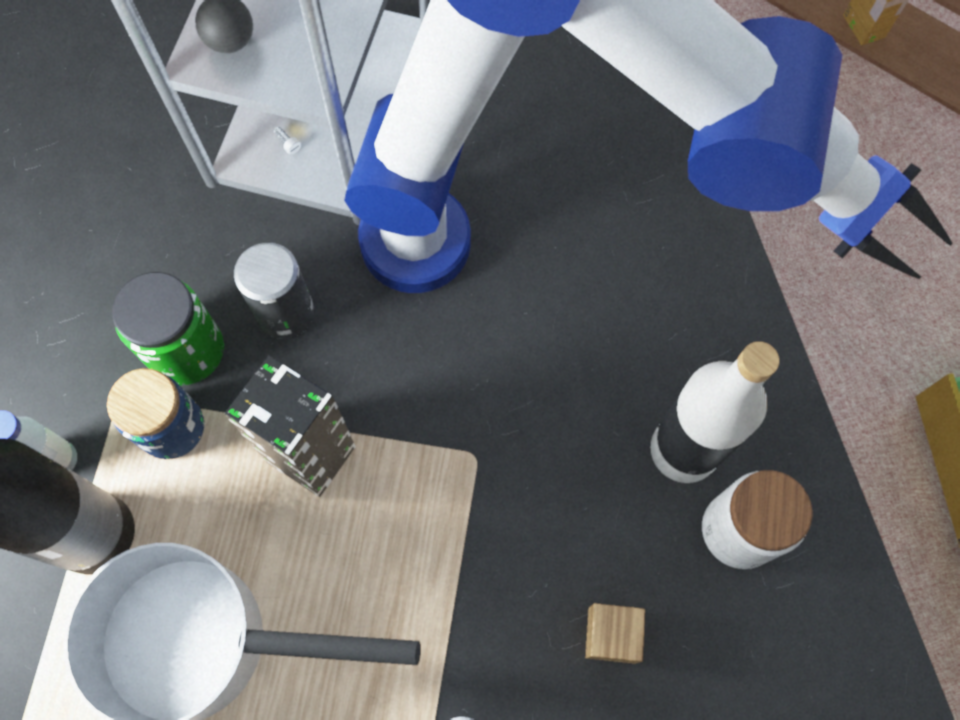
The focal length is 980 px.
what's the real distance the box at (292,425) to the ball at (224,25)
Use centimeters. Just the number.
40.0
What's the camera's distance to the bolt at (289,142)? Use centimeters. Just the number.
116.8
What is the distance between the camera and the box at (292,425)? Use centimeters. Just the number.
88.7
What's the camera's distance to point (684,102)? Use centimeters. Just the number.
70.1
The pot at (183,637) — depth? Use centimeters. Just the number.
100.6
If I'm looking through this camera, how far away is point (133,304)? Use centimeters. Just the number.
99.4
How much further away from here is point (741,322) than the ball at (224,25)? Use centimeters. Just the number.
17.9
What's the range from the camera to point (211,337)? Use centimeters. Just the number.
106.0
